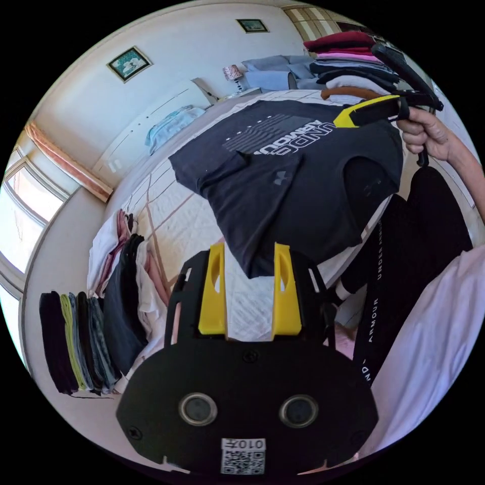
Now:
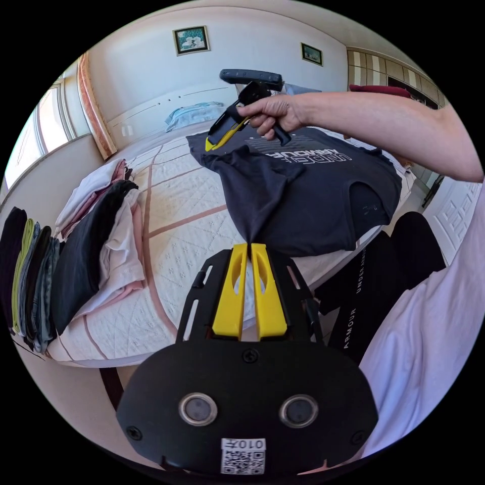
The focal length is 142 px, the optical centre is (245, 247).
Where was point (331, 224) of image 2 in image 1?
[328, 227]
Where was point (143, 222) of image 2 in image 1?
[160, 271]
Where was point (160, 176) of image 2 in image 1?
[158, 216]
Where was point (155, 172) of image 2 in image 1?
[152, 211]
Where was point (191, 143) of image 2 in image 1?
[174, 166]
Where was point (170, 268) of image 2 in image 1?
hidden
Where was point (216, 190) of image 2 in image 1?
[209, 224]
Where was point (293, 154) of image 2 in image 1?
[273, 146]
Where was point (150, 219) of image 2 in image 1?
[165, 268]
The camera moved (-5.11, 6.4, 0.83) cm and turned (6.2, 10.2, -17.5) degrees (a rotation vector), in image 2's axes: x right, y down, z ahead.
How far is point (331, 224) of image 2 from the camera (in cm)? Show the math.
Match in image 1: (328, 227)
Lens distortion: too large to triangulate
Depth by eye ≈ 21.0 cm
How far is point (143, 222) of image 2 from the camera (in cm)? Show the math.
Match in image 1: (160, 271)
Lens distortion: too large to triangulate
Depth by eye ≈ 22.7 cm
